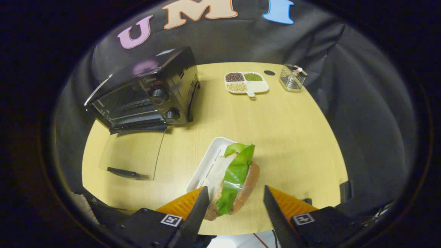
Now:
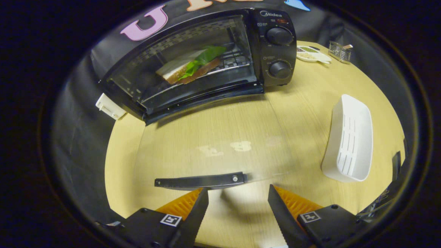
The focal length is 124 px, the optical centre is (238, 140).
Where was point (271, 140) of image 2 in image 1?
[160, 160]
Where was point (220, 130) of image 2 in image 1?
[142, 148]
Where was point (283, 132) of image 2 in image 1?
[168, 157]
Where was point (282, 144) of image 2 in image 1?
[164, 163]
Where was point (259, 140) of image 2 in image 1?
[155, 158]
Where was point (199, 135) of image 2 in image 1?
[134, 148]
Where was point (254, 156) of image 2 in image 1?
[150, 167]
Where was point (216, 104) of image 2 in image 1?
[147, 130]
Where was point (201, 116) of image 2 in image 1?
[138, 136]
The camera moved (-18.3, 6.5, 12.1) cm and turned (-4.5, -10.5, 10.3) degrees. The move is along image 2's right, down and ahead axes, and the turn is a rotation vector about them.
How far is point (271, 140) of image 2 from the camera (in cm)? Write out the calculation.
Match in image 1: (160, 160)
Lens distortion: too large to triangulate
Depth ≈ 18.0 cm
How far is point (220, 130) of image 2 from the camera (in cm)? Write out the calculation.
Match in image 1: (142, 148)
Lens distortion: too large to triangulate
Depth ≈ 20.3 cm
